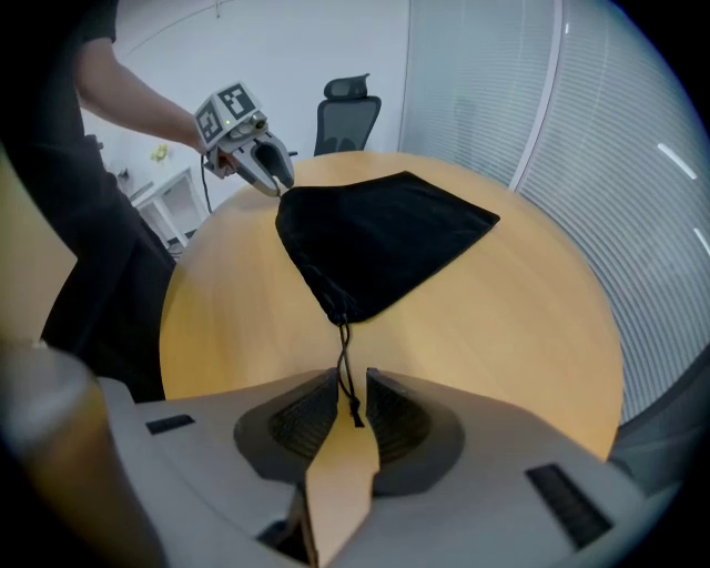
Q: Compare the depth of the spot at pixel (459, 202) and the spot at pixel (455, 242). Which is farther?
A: spot at pixel (459, 202)
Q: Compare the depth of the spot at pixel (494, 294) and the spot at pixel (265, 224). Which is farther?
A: spot at pixel (265, 224)
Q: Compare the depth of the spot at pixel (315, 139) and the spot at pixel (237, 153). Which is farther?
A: spot at pixel (315, 139)
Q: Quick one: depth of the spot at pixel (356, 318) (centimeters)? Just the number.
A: 14.2
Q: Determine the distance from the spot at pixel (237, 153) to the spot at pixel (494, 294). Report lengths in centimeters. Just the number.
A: 40.1
